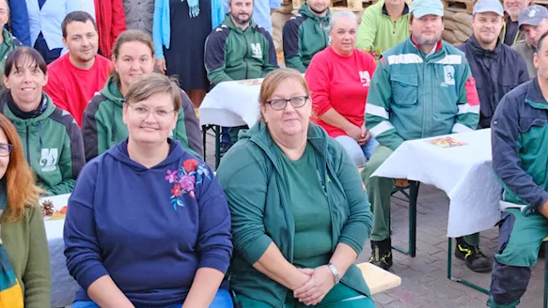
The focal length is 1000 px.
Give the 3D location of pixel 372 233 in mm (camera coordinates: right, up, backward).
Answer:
(576, -463, -5814)

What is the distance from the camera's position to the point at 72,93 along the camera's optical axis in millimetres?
5563

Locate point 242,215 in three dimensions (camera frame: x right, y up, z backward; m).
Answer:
(-0.12, -0.24, -3.84)

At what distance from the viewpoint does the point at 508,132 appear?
4.84 meters

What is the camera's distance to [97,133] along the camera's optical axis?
4.96m

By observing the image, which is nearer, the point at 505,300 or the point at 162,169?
the point at 162,169

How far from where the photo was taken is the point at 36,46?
7.00m

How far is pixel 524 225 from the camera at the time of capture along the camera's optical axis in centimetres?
478

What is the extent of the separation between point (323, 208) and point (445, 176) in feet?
5.01

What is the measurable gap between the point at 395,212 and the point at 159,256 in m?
3.54

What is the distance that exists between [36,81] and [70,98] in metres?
1.12

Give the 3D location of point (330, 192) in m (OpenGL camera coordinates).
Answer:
(0.22, -0.15, -3.93)

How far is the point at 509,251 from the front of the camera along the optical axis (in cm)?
467

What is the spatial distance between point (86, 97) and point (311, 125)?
1997mm

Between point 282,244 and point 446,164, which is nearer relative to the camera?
point 282,244

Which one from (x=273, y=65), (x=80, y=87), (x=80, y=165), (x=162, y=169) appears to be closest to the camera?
(x=162, y=169)

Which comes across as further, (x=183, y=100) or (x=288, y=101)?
(x=183, y=100)

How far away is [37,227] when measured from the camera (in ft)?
11.5

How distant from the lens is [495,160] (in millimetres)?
4923

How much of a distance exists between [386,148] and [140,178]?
98.1 inches

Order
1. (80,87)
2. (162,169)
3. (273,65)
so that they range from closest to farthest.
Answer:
(162,169)
(80,87)
(273,65)

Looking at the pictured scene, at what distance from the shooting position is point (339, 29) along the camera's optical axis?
6284mm

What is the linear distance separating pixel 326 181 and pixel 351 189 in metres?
0.12
